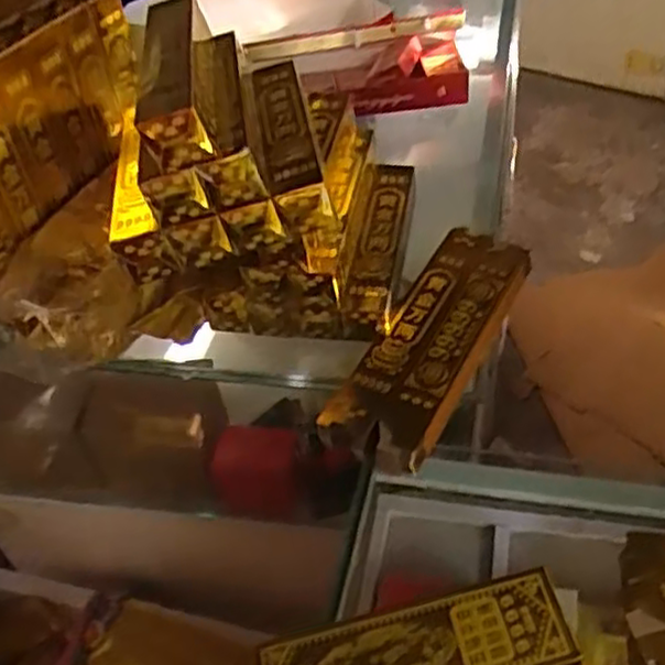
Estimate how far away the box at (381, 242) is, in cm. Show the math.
Edge pixels: (401, 165), (358, 339)
Physical size ≈ 18.0 cm
Apparent size = √((401 − 358)² + (339 − 165)²) = 179 px
Focal length ≈ 780 px
Distance = focal length × physical size / apparent size = 780 × 18.0 / 179 = 78.4 cm
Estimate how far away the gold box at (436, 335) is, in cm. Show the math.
Edge pixels: (528, 250), (405, 467)
Physical size ≈ 23.1 cm
Apparent size = √((528 − 405)² + (467 − 250)²) = 249 px
Distance = focal length × physical size / apparent size = 780 × 23.1 / 249 = 72.4 cm
